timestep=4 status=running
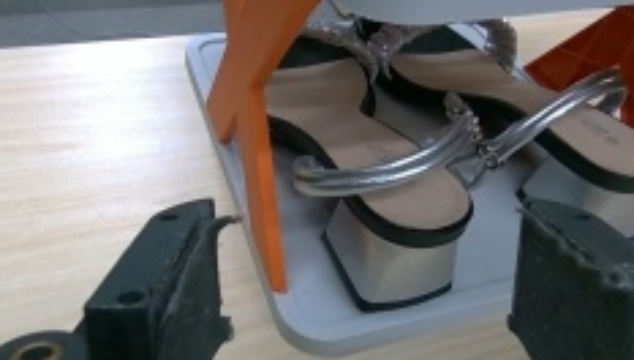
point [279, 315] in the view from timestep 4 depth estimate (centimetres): 26
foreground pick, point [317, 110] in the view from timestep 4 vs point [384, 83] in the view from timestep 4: point [317, 110] in the view from timestep 4
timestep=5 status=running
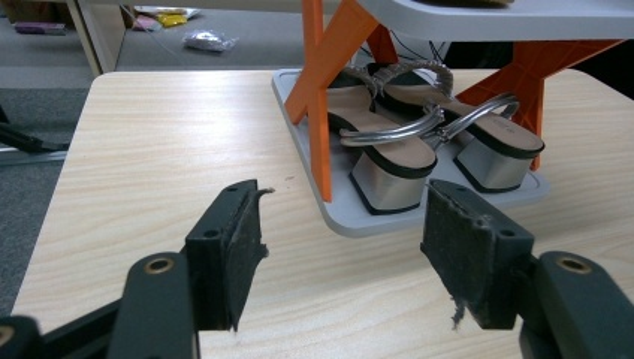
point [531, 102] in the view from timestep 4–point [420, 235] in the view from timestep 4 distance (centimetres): 15
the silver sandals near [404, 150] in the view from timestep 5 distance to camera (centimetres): 25
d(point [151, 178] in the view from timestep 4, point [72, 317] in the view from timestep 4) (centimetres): 9
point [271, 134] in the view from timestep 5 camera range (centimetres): 35
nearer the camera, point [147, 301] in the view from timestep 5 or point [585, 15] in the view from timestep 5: point [147, 301] in the view from timestep 5
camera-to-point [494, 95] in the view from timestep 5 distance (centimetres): 38
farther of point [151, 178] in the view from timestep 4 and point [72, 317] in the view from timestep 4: point [151, 178] in the view from timestep 4
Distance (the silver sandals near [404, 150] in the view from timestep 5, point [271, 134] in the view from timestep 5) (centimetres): 15
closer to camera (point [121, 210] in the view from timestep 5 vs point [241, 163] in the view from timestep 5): point [121, 210] in the view from timestep 5
